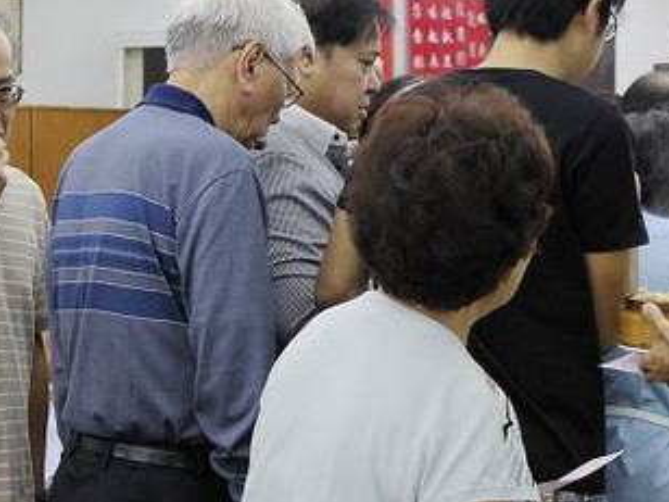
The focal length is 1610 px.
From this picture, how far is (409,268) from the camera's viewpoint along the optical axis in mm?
1489

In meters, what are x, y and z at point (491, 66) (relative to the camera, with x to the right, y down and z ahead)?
(0.20, -0.24, 2.04)

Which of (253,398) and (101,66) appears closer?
(253,398)

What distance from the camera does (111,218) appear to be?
6.92 feet

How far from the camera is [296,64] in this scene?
2280 millimetres

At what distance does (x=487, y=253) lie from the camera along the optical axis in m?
1.49

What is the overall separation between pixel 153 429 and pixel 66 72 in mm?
10426

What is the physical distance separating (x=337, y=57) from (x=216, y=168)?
1.55 ft

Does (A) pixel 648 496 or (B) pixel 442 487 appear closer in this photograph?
(B) pixel 442 487

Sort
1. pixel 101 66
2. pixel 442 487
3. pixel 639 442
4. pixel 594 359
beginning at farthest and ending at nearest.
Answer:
1. pixel 101 66
2. pixel 639 442
3. pixel 594 359
4. pixel 442 487

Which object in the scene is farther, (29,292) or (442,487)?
(29,292)

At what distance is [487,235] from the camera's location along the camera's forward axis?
148 centimetres

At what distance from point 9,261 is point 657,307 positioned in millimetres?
933

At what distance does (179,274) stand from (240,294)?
0.10 m

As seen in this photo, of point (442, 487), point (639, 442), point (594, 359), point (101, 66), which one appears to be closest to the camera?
point (442, 487)

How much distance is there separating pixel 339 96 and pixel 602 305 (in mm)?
635

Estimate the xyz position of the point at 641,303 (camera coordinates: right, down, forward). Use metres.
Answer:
(0.39, 0.07, 2.00)

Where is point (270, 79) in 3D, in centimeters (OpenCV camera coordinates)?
(-9, -24, 223)

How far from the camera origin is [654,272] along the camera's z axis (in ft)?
8.17

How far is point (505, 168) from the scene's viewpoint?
4.88 ft

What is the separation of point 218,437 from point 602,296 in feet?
1.69

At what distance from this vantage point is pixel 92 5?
40.5 feet

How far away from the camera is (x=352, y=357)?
1495 mm
